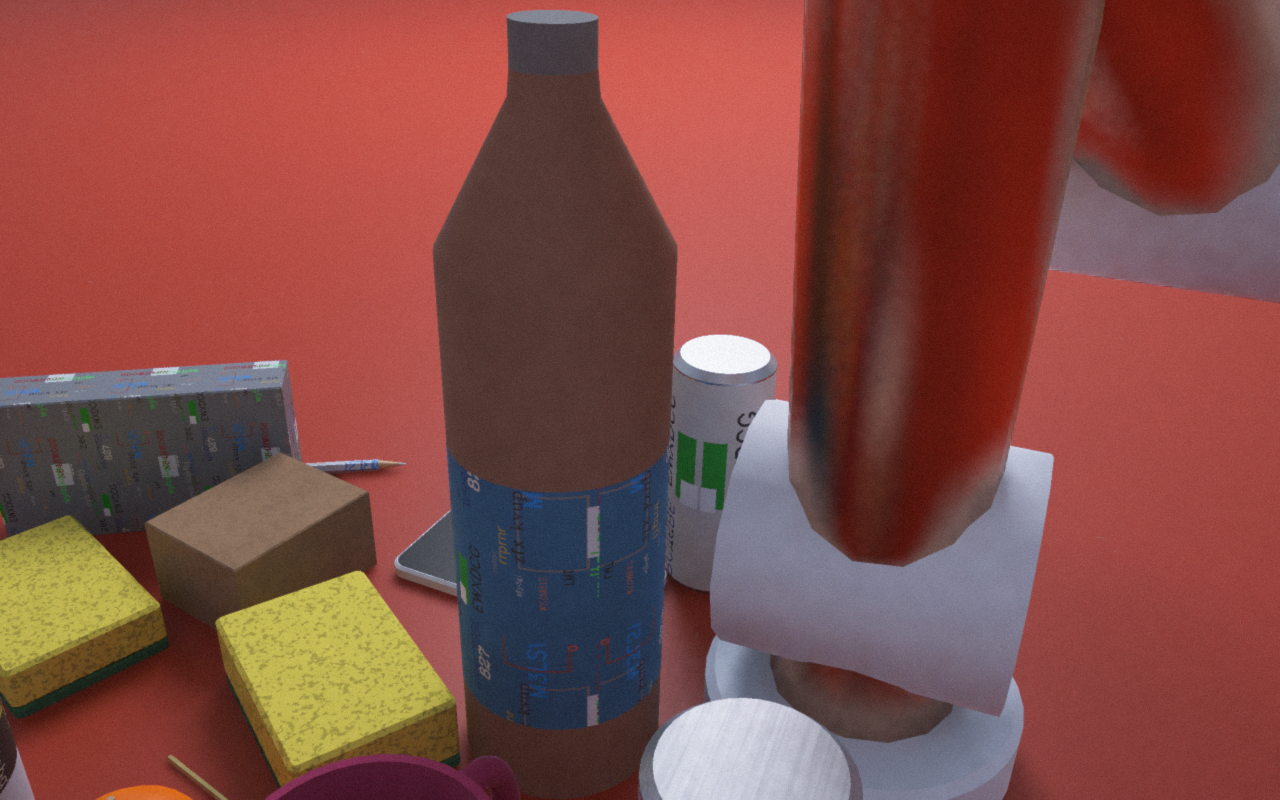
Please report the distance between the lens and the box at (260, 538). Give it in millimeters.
534 millimetres.
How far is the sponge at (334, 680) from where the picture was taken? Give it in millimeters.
463 millimetres.
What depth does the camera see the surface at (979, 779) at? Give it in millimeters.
429 millimetres.
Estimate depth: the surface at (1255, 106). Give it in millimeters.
345 millimetres.
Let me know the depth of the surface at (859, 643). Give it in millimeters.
407 millimetres.
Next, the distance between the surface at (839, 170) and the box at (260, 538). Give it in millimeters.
361 millimetres.
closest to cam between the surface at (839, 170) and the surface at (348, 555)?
The surface at (839, 170).
